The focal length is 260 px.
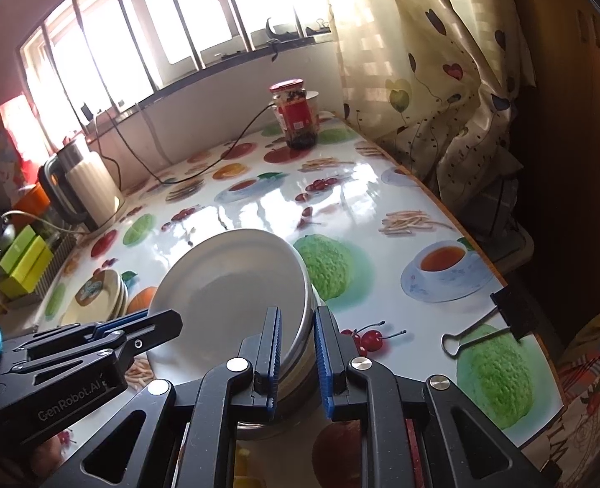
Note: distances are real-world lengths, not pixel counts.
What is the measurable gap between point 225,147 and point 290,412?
2.100 feet

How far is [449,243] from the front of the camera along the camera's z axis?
23.4 cm

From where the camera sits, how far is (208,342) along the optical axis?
0.156 metres

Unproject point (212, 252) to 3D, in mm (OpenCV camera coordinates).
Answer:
(-58, 6, 164)

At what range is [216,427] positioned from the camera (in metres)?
0.050

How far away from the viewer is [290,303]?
139mm

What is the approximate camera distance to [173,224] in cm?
40.3

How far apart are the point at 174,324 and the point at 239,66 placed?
649 millimetres

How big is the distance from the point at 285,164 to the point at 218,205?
0.143 metres

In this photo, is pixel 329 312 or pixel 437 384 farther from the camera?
pixel 329 312

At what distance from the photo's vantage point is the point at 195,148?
65.7 cm

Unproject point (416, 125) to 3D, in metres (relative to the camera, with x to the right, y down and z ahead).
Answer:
(0.254, -0.257, 0.476)

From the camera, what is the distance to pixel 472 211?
0.541 meters

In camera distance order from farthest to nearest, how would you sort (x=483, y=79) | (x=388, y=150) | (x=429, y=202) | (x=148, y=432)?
(x=388, y=150), (x=483, y=79), (x=429, y=202), (x=148, y=432)

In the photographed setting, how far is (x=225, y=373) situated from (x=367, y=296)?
17.1cm

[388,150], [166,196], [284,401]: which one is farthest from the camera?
[388,150]

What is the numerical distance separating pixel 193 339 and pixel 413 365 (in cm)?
16.0

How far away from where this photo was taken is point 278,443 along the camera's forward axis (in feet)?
0.476

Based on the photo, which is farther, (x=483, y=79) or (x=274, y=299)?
(x=483, y=79)

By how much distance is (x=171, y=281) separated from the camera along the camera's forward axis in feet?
0.516

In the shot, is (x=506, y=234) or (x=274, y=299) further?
(x=506, y=234)

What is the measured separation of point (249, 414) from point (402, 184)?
325mm

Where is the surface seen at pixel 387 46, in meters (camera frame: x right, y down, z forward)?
(0.177, -0.391, 0.378)
